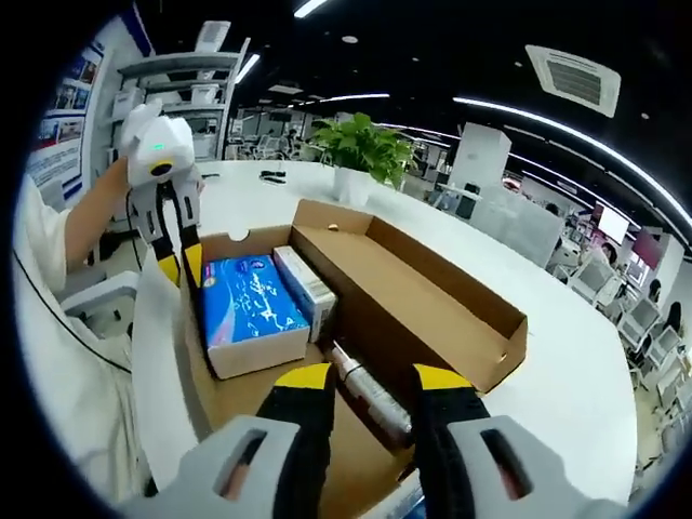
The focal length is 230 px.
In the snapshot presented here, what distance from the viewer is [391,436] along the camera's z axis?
153 millimetres

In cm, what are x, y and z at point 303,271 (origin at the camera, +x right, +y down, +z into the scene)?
(-6.9, 1.0, 25.1)

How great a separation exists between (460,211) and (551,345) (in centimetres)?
434.9

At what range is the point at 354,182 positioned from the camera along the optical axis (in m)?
0.75

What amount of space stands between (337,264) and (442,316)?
0.12 meters

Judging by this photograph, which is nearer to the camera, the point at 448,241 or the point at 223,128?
the point at 448,241

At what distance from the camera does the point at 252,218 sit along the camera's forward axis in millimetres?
509

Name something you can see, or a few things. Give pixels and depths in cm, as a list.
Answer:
- box [454, 314]: 24.2 cm
- silver tube [368, 389]: 17.6 cm
- potted plant [368, 146]: 68.0 cm
- tissue pack [251, 308]: 19.0 cm

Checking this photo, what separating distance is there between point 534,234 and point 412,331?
102.2cm

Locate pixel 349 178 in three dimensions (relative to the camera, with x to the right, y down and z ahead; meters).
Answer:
(-0.051, -0.289, 0.744)

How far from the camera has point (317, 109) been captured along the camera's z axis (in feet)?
16.12

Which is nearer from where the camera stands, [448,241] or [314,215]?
[314,215]

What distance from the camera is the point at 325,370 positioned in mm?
93

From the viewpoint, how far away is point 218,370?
157mm

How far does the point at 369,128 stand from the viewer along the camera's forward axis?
0.67 metres

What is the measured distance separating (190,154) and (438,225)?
833 mm

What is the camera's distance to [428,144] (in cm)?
501.4

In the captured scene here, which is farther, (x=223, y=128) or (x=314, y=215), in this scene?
(x=223, y=128)
